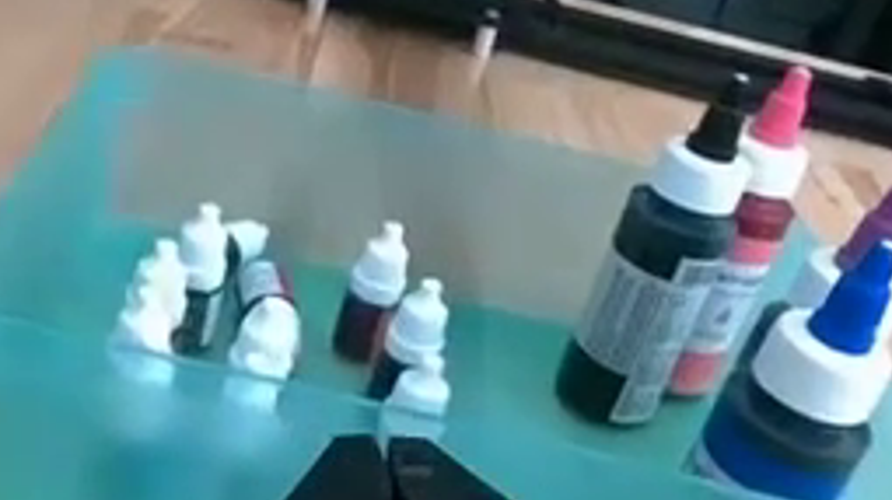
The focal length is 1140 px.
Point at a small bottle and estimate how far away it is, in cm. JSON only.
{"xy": [379, 270], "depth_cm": 36.9}
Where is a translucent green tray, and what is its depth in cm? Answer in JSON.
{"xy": [138, 470], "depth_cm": 27.4}
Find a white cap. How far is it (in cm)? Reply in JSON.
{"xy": [820, 382], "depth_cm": 25.5}
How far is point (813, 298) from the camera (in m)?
0.286
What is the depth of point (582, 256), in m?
0.426
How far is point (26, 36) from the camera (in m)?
0.574
